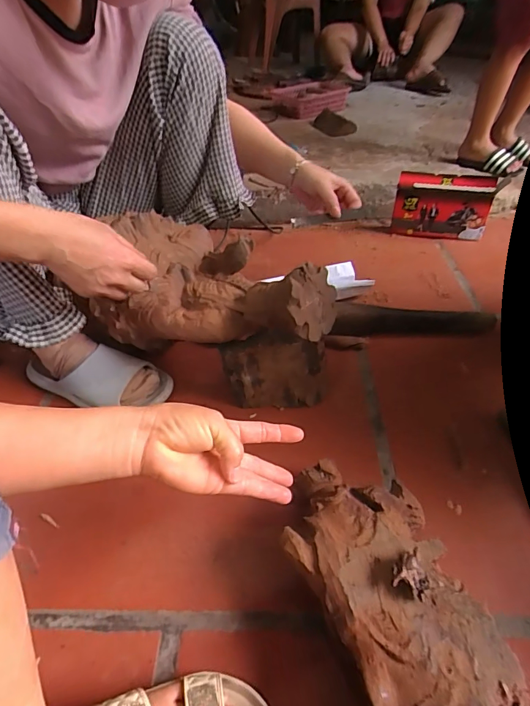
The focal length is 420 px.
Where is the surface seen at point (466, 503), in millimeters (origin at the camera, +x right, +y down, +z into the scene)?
(250, 187, 520)

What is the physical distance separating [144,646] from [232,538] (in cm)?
13.5

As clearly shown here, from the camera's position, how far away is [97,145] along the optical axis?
0.562 meters

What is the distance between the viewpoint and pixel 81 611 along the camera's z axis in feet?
1.462

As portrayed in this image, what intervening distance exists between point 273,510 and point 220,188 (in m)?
0.486

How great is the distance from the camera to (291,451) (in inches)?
23.72

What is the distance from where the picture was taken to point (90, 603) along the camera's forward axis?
45.6 centimetres

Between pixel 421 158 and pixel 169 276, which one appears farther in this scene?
pixel 421 158

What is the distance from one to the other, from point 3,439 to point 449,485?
0.502m

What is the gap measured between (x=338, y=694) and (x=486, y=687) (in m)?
0.130

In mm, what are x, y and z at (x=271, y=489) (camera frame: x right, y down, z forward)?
(6, 118, 359)

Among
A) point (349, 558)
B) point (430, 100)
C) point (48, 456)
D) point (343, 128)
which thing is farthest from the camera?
point (430, 100)

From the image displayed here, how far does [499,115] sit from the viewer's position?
1.222 m

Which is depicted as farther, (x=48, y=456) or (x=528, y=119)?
(x=528, y=119)

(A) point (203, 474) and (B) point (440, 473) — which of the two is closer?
(A) point (203, 474)

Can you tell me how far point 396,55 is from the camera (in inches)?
81.19

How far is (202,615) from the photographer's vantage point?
436 millimetres

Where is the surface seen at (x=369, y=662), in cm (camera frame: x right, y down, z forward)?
(8.6, 25.3, 34.0)

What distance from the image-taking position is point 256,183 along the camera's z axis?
101.7 cm

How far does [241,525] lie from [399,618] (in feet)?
0.666

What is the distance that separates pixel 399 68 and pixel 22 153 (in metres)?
2.282

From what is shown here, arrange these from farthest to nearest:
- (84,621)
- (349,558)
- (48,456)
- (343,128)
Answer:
1. (343,128)
2. (84,621)
3. (349,558)
4. (48,456)

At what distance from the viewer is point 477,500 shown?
0.522m
